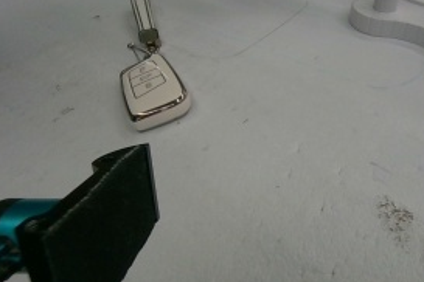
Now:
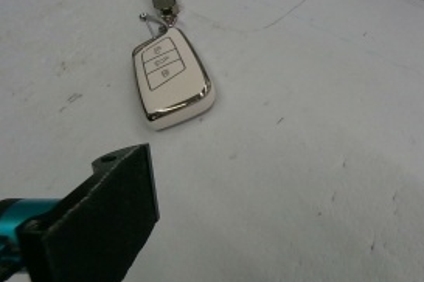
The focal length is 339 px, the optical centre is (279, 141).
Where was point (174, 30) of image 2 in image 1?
[157, 55]
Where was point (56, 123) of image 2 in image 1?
[50, 130]
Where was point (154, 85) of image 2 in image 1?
[138, 94]
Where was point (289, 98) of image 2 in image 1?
[253, 104]
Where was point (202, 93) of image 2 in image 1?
[179, 100]
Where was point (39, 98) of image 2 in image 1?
[35, 112]
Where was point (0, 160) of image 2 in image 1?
out of view
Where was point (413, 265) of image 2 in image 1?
[356, 220]
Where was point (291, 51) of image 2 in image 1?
[255, 72]
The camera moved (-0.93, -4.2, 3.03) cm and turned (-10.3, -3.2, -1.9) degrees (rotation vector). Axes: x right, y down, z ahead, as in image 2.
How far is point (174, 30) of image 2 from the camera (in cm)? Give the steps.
In image 1: (157, 55)
Lens distortion: small
Without the rotation = (157, 55) rotated by (10.3, 3.2, 1.9) degrees = (175, -15)
Disparity in y = -15 - 30 = -45 px
Pixels from centre = -15 - 141 = -156 px
Depth = (focal length * move down - pixels from centre * move ahead) / disparity = (339 * (-4.2) - (-156) * 3.03) / (-45) = (-1423.8 - (-472.68)) / (-45) = -951.12 / (-45) = 21.1 cm
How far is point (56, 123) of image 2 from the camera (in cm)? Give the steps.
In image 1: (50, 130)
Lens distortion: small
Without the rotation = (50, 130) rotated by (10.3, 3.2, 1.9) degrees = (73, 62)
Disparity in y = 62 - 123 = -61 px
Pixels from centre = 62 - 141 = -79 px
Depth = (focal length * move down - pixels from centre * move ahead) / disparity = (339 * (-4.2) - (-79) * 3.03) / (-61) = (-1423.8 - (-239.37)) / (-61) = -1184.43 / (-61) = 19.4 cm
